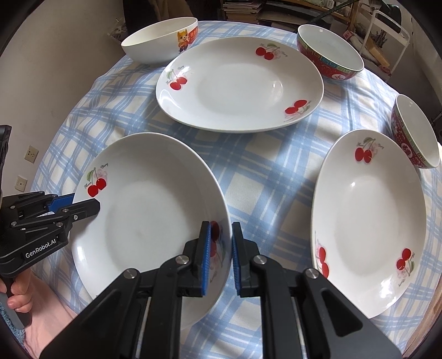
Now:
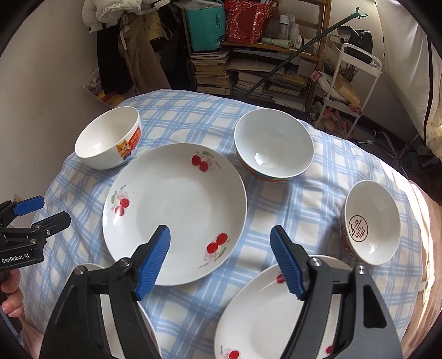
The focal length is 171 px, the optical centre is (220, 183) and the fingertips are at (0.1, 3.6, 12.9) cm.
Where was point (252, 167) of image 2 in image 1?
[319, 54]
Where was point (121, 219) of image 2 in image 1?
[178, 93]
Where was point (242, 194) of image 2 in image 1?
[316, 73]
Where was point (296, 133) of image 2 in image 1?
[345, 49]
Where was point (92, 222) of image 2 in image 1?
[136, 103]
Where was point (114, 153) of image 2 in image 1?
[172, 41]
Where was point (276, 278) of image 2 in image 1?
[354, 155]
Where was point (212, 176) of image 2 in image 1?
[278, 63]
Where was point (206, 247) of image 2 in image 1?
[283, 111]
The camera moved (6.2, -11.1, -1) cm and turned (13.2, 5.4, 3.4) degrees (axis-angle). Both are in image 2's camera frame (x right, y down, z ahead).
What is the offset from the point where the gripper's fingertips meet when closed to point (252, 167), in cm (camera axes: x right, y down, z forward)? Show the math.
In image 1: (319, 54)
Lens distortion: too large to triangulate
Estimated depth ~ 18.9 cm
Right of the camera = (x - centre x) * depth / focal length = (252 - 220) * 18.9 / 171 = 3.5 cm
Down from the camera = (y - centre y) * depth / focal length = (167 - 183) * 18.9 / 171 = -1.8 cm
From the fingertips = (right, down, depth) - fingertips = (3.5, -1.8, 18.9) - (0.1, 3.6, 12.9) = (3.4, -5.4, 6.0) cm
If I closed now, would that point be between the fingertips? no
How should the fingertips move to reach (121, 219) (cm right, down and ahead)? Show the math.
In image 1: (178, 93)
Lens distortion: too large to triangulate
Estimated depth ~ 20.4 cm
Right of the camera ~ -13.6 cm
Down from the camera ~ 5.0 cm
From the fingertips = (right, down, depth) - fingertips = (-13.6, 5.0, 20.4) - (0.1, 3.6, 12.9) = (-13.7, 1.4, 7.5) cm
If I closed now, would that point be between the fingertips? no
